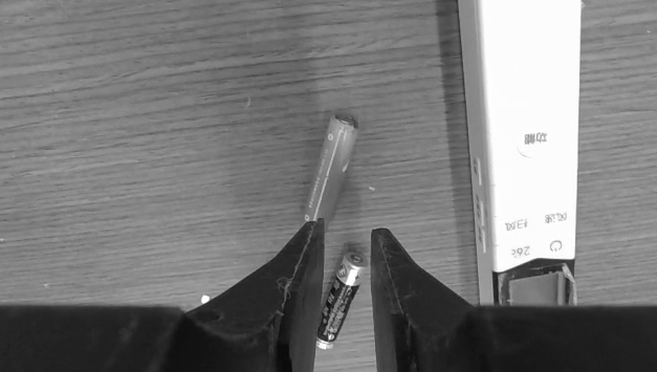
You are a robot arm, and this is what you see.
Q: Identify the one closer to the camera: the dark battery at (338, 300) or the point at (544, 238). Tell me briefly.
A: The point at (544, 238) is closer to the camera.
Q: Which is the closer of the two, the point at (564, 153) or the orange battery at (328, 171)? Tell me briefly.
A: That would be the point at (564, 153).
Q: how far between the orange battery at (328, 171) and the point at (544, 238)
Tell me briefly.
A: Roughly 7.6cm.
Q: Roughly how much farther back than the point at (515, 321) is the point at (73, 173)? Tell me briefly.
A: It's 13.3cm farther away.
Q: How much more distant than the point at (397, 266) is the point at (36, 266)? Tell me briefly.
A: The gap is 7.6cm.
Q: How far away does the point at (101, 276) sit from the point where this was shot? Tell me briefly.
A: Somewhere near 18.2cm.
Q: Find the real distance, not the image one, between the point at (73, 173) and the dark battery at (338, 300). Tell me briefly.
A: Roughly 10.7cm.
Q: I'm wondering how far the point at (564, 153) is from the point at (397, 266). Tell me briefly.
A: About 7.0cm.
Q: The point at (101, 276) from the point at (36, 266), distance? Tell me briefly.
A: Just about 2.4cm.
